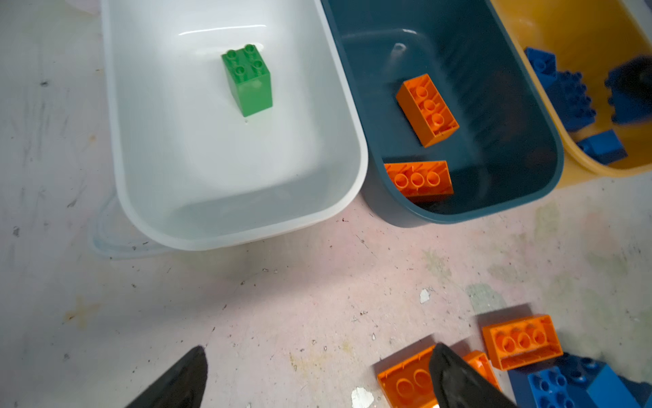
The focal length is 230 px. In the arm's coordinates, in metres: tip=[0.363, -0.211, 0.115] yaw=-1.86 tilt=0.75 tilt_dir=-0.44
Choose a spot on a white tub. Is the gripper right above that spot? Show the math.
White tub: pixel (222, 179)
Spot straight below the gripper: (298, 321)
Offset right in the image ≈ -0.073 m
Offset up in the image ≈ 0.118 m
Image right, in the arm's axes = (cos(yaw), sin(yaw)) = (cos(-1.86), sin(-1.86)) = (-0.285, -0.958)
Image up, in the arm's axes = (-sin(yaw), cos(yaw)) = (0.958, -0.285)
Move = offset right · image right + offset up · image up = -0.073 · (-0.285, -0.958) + 0.118 · (0.958, -0.285) = (0.134, 0.036) m
New position = tip + move = (0.363, -0.211) + (0.134, 0.036) = (0.497, -0.175) m
Length of the move = √(0.134² + 0.036²) = 0.139 m
Lined up (within 0.02 m)? 0.139 ≥ 0.02, so no
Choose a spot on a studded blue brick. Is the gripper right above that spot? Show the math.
Studded blue brick: pixel (540, 381)
Spot straight below the gripper: (298, 321)
Offset right in the image ≈ 0.203 m
Offset up in the image ≈ -0.046 m
Image right, in the arm's axes = (cos(yaw), sin(yaw)) = (cos(-1.86), sin(-1.86)) = (-0.285, -0.958)
Image up, in the arm's axes = (-sin(yaw), cos(yaw)) = (0.958, -0.285)
Move = offset right · image right + offset up · image up = 0.203 · (-0.285, -0.958) + (-0.046) · (0.958, -0.285) = (-0.102, -0.181) m
New position = tip + move = (0.363, -0.211) + (-0.102, -0.181) = (0.261, -0.392) m
Length of the move = √((-0.102)² + (-0.181)²) = 0.208 m
Lined up (within 0.02 m)? 0.208 ≥ 0.02, so no
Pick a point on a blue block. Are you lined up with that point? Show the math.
Blue block: pixel (542, 60)
Spot straight below the gripper: (298, 321)
Offset right in the image ≈ 0.246 m
Offset up in the image ≈ 0.237 m
Image right, in the arm's axes = (cos(yaw), sin(yaw)) = (cos(-1.86), sin(-1.86)) = (-0.285, -0.958)
Image up, in the arm's axes = (-sin(yaw), cos(yaw)) = (0.958, -0.285)
Move = offset right · image right + offset up · image up = 0.246 · (-0.285, -0.958) + 0.237 · (0.958, -0.285) = (0.157, -0.303) m
New position = tip + move = (0.363, -0.211) + (0.157, -0.303) = (0.520, -0.514) m
Length of the move = √(0.157² + (-0.303)²) = 0.341 m
Lined up (within 0.02 m)? 0.341 ≥ 0.02, so no
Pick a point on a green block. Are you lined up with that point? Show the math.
Green block: pixel (248, 72)
Spot straight below the gripper: (298, 321)
Offset right in the image ≈ -0.049 m
Offset up in the image ≈ 0.192 m
Image right, in the arm's axes = (cos(yaw), sin(yaw)) = (cos(-1.86), sin(-1.86)) = (-0.285, -0.958)
Image up, in the arm's axes = (-sin(yaw), cos(yaw)) = (0.958, -0.285)
Move = offset right · image right + offset up · image up = -0.049 · (-0.285, -0.958) + 0.192 · (0.958, -0.285) = (0.198, -0.008) m
New position = tip + move = (0.363, -0.211) + (0.198, -0.008) = (0.561, -0.219) m
Length of the move = √(0.198² + (-0.008)²) = 0.198 m
Lined up (within 0.02 m)? 0.198 ≥ 0.02, so no
